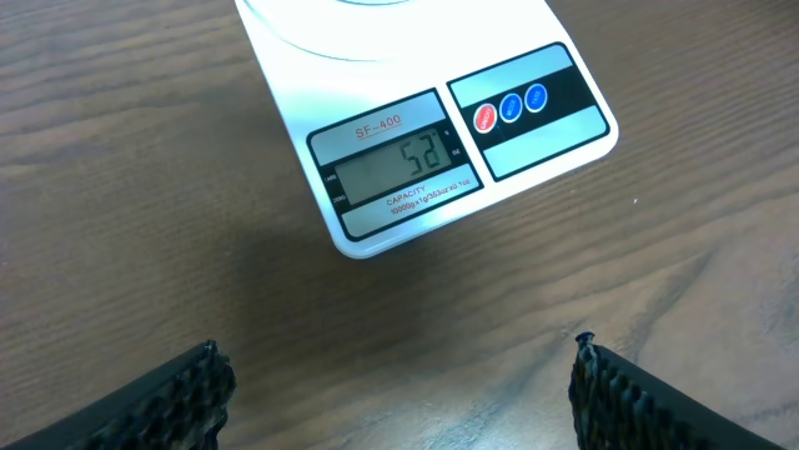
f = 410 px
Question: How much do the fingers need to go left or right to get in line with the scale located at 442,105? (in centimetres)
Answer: 2.0cm right.

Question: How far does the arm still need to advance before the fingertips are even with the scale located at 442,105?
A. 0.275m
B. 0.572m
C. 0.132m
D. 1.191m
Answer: C

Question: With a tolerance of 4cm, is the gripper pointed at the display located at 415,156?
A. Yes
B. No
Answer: A

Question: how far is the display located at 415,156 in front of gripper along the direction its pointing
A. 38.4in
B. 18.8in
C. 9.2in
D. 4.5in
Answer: D

